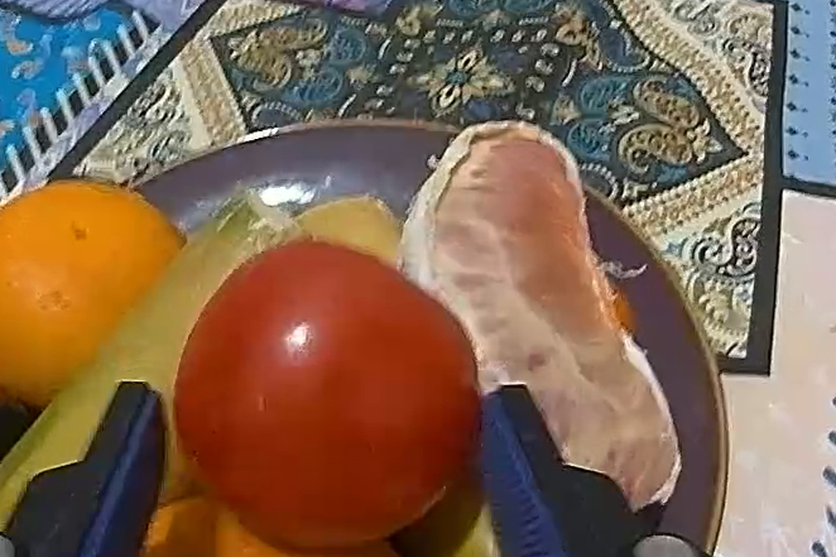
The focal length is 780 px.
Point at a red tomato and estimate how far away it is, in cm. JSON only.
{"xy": [328, 385], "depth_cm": 10.4}
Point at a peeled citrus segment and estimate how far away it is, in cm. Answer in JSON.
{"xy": [498, 238], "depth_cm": 15.4}
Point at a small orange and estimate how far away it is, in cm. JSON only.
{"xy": [62, 260], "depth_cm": 17.7}
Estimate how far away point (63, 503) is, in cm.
8.6
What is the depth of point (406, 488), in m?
0.11
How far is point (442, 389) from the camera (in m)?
0.11
